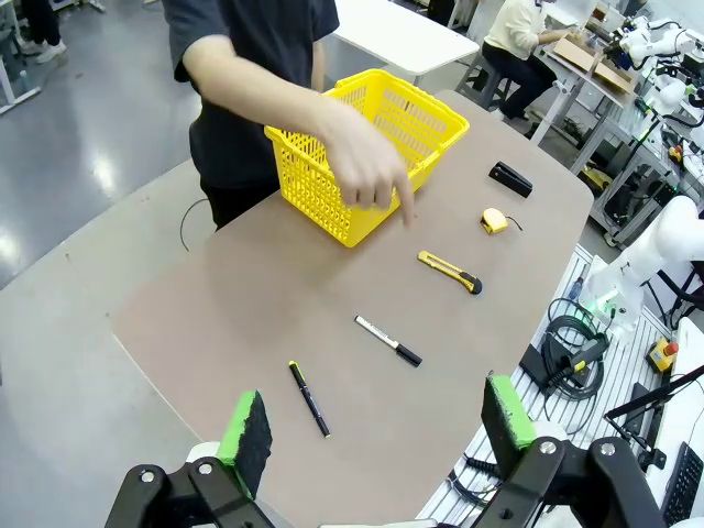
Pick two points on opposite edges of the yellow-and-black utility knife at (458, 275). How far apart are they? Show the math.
True size ≈ 14.6 cm
Edges: (421, 251), (481, 290)
Size in pixels = √((481 − 421)² + (290 − 251)²) = 72 px
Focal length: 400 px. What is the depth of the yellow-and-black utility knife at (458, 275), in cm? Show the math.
Distance = focal length × true size ÷ size in pixels = 400 × 14.6 ÷ 72 = 81.1 cm
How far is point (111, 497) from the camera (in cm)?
110.3
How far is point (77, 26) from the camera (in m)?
2.596
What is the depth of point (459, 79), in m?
2.883
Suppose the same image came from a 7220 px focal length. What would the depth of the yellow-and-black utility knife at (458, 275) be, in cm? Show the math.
Distance = focal length × true size ÷ size in pixels = 7220 × 14.6 ÷ 72 = 1464.1 cm
